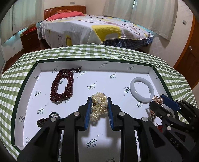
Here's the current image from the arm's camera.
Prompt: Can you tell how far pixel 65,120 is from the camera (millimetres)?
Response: 62 mm

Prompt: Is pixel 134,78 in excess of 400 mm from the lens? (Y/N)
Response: N

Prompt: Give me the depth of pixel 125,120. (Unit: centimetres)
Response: 6.4 cm

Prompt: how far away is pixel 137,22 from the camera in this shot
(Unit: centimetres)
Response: 106.7 cm

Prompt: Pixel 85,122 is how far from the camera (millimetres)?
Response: 66 mm

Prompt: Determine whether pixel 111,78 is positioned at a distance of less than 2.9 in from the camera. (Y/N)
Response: N

